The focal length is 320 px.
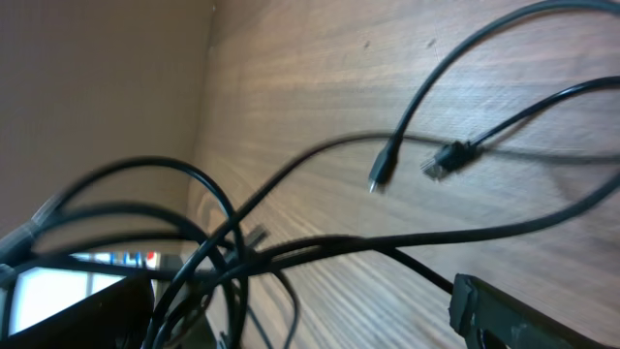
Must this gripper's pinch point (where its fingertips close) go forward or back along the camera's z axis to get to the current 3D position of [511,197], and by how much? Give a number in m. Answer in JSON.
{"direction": "forward", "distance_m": 0.065}

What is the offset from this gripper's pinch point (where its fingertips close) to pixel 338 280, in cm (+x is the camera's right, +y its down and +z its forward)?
(2.7, 5.7, 17.4)

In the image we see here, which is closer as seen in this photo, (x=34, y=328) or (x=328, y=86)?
(x=34, y=328)

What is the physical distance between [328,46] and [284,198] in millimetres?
169

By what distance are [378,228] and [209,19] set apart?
0.691m

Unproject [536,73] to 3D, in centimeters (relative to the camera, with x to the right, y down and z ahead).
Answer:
(11.4, -5.0, 15.5)

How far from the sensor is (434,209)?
197 millimetres

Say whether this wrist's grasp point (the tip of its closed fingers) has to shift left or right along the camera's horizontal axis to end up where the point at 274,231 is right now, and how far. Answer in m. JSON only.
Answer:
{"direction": "left", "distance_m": 0.038}

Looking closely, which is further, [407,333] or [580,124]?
[407,333]

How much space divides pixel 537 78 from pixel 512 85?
0.011m

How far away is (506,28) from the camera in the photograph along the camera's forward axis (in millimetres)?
169

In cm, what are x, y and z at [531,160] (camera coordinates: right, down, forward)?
(11.1, -0.7, 15.4)

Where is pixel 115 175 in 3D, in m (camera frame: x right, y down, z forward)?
(-0.423, 0.005, 0.691)

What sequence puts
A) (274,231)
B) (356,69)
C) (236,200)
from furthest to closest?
(236,200)
(274,231)
(356,69)

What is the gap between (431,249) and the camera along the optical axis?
0.196 metres

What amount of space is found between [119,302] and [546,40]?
0.673 ft

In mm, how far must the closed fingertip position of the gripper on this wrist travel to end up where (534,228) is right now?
123

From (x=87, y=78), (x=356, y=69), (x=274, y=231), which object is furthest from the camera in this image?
(x=87, y=78)

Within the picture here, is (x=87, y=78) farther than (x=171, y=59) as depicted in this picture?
No

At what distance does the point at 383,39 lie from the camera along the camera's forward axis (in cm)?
24.8

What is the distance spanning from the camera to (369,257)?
241 millimetres

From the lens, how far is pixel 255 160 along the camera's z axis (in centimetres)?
44.1

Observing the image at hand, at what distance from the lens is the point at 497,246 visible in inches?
6.44

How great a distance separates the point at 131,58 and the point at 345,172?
0.609m

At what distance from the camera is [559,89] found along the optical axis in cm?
14.6

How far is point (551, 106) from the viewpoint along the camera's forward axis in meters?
0.148

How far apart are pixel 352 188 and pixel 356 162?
22mm
